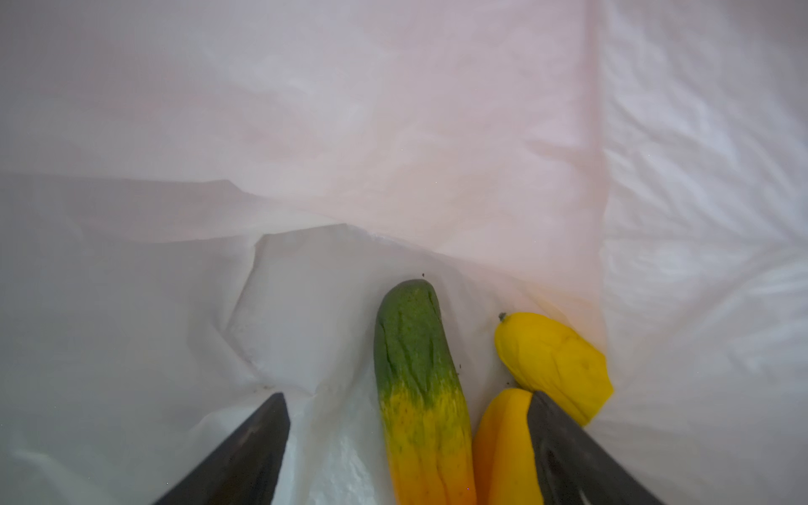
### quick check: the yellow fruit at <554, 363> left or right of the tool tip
right

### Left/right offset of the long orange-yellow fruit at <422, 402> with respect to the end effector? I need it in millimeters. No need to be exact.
right 10 mm

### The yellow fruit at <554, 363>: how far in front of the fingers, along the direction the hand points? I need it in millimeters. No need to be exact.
62 mm

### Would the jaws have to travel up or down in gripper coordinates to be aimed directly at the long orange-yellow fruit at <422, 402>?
down

